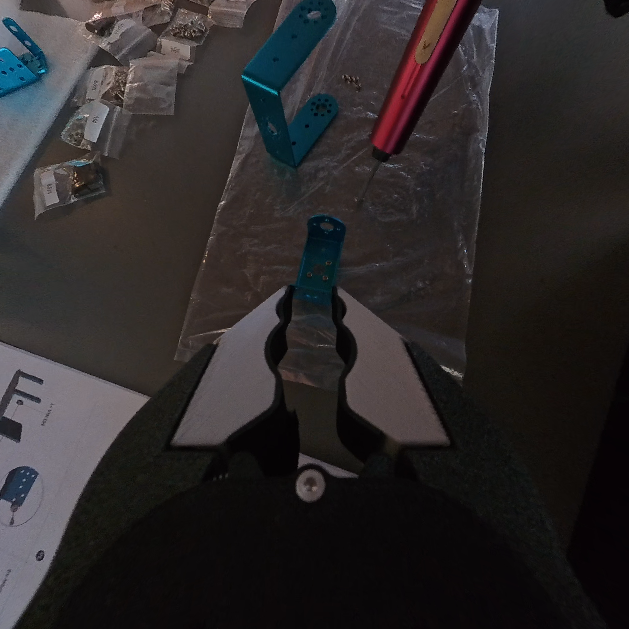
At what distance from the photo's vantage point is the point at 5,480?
0.544 feet

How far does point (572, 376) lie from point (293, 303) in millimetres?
164

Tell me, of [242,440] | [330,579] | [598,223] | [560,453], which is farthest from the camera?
[598,223]

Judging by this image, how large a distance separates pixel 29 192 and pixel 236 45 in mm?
207

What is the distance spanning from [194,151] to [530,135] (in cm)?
24.0

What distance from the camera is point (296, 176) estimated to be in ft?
0.625

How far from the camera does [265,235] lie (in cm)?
18.4

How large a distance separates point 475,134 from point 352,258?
12.3cm

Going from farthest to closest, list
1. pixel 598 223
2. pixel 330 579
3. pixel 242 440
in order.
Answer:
pixel 598 223 > pixel 242 440 > pixel 330 579

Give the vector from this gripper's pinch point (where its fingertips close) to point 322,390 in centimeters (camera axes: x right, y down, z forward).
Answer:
(0.5, 6.0, 0.6)

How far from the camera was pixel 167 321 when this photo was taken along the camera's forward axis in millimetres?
178

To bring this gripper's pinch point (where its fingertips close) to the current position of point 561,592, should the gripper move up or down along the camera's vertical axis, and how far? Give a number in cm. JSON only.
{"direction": "down", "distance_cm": 5.9}

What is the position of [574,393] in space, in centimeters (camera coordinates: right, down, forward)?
(14.2, 4.3, 14.5)

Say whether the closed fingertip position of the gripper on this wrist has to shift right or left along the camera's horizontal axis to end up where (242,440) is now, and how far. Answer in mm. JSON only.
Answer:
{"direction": "left", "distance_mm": 18}

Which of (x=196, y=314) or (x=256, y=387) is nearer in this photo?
(x=256, y=387)

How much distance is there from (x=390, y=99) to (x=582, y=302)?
6.14 inches

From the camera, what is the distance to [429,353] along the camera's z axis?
0.514 ft

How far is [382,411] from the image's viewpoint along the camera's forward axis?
0.231ft

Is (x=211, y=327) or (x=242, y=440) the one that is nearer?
(x=242, y=440)

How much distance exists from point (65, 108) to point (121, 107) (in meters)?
0.063

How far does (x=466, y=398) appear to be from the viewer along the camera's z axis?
7.4 centimetres

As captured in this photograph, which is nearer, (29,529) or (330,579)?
(330,579)

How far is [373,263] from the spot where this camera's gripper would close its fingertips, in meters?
0.047

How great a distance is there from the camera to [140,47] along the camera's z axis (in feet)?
0.755

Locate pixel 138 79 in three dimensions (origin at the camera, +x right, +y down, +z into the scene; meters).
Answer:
(-0.145, -0.194, 0.217)

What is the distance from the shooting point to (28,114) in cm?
22.5

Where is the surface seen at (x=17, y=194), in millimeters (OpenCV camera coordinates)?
(-241, -97, 214)
